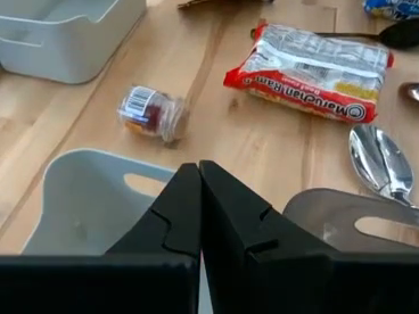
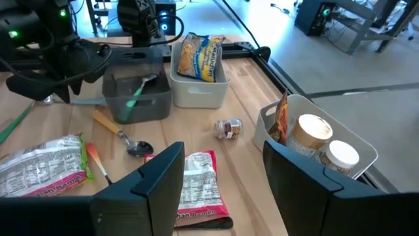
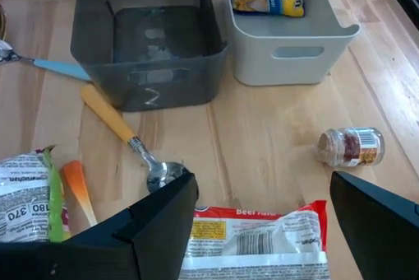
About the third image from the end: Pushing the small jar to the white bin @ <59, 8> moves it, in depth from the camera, farther
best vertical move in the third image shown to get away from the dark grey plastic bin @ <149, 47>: down
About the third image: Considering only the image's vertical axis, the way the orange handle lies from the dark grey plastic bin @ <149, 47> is down.
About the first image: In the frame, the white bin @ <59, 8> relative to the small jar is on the left.
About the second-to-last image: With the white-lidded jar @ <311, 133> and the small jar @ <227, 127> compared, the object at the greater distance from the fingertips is the small jar.
